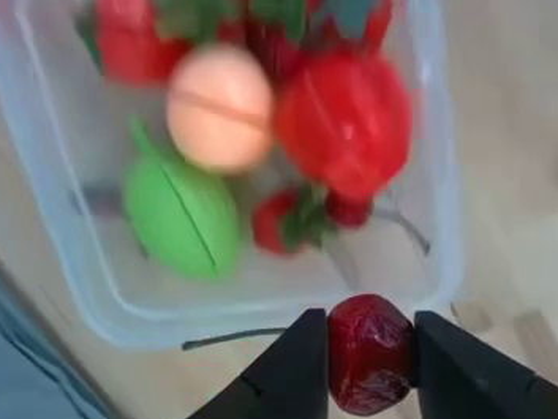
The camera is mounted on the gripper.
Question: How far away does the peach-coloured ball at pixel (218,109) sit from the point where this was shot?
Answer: 8 inches

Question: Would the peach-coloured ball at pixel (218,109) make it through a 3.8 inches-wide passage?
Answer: yes

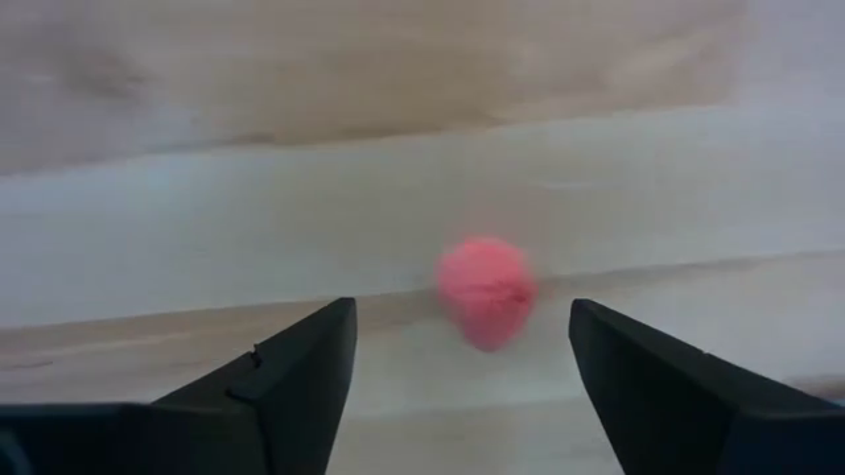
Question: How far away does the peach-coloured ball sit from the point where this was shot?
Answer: 5 inches

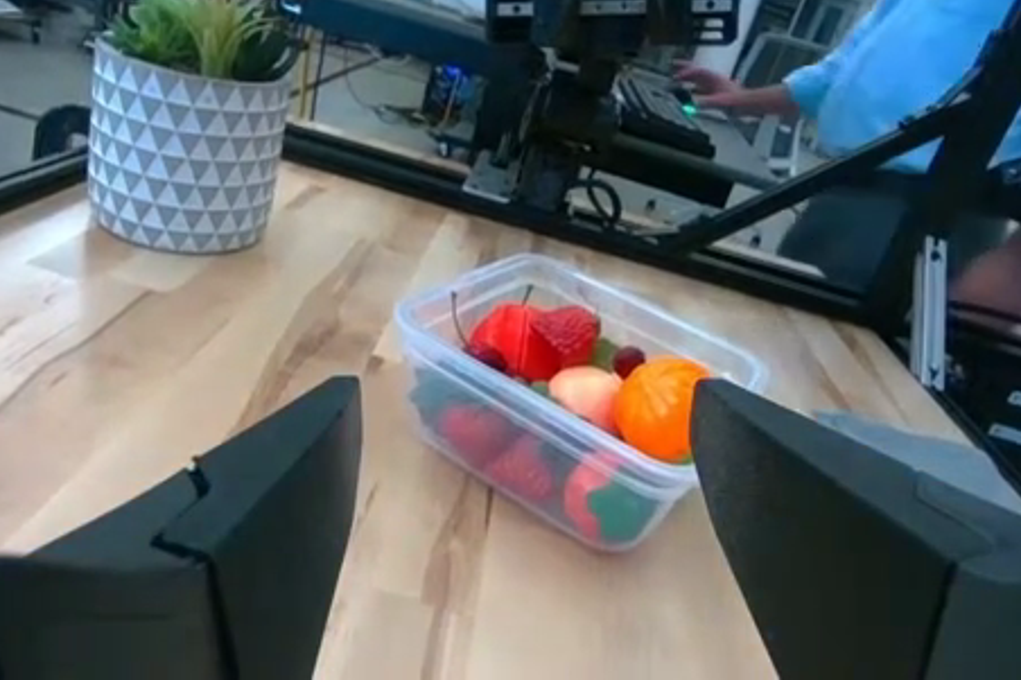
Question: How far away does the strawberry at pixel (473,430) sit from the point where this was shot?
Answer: 13 inches

